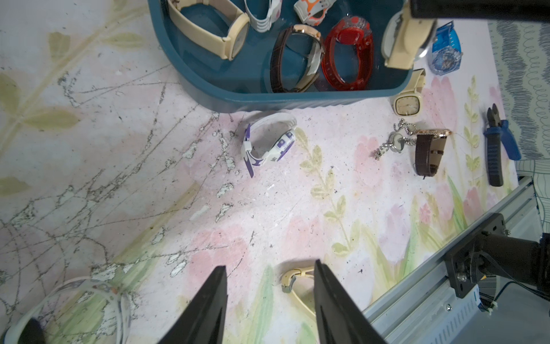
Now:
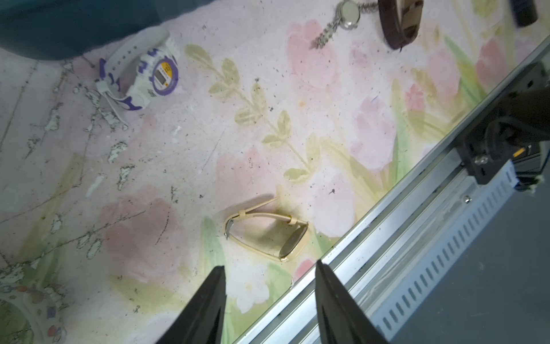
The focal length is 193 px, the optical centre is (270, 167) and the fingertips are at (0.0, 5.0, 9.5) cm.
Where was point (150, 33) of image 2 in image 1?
[282, 115]
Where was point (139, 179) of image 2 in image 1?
[232, 217]
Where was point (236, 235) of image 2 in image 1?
[292, 290]
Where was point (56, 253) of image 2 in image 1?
[147, 263]
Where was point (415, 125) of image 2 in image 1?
[422, 235]
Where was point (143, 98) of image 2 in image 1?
[265, 160]
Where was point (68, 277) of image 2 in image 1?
[148, 289]
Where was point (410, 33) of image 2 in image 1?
[432, 169]
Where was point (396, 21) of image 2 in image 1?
[426, 159]
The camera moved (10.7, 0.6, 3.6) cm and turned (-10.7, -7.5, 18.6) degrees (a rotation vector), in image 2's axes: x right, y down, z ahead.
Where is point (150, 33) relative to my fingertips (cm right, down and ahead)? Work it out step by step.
In image 1: (282, 115)
Lens distortion: small
Without the rotation = (282, 115) rotated by (10.7, 7.5, -18.6) degrees = (284, 68)
Shift in x = 284 - 150 = 134 px
Pixels from centre = 284 - 270 = 14 px
Depth = (focal length × move right - pixels from centre × move ahead) / shift = (193 × 10.7 - 14 × 3.6) / 134 = (2065.1 - 50.4) / 134 = 2014.7 / 134 = 15.0 cm
Right of the camera ≈ -9.3 cm
Down from the camera ≈ -9.8 cm
From the fingertips = (right, down, depth) - fingertips = (-9.3, -9.8, 15.0) - (0.0, 5.0, 9.5) = (-9.3, -14.8, 5.5) cm
Between the fingers? no
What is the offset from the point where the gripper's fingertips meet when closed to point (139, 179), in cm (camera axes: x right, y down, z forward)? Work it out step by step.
In image 1: (232, 217)
Lens distortion: small
Without the rotation = (232, 217) rotated by (10.7, 7.5, -18.6) degrees = (270, 185)
Shift in x = 270 - 139 = 131 px
Pixels from centre = 270 - 270 = 0 px
Depth = (focal length × move right - pixels from centre × move ahead) / shift = (193 × 10.7 - 0 × 3.6) / 131 = (2065.1 - 0) / 131 = 2065.1 / 131 = 15.8 cm
Right of the camera = (x - centre x) × depth / focal length = (139 - 270) × 15.8 / 193 = -10.7 cm
Down from the camera = (y - centre y) × depth / focal length = (179 - 167) × 15.8 / 193 = 1.0 cm
From the fingertips = (right, down, depth) - fingertips = (-10.7, 1.0, 15.8) - (0.0, 5.0, 9.5) = (-10.7, -4.0, 6.3) cm
Between the fingers? no
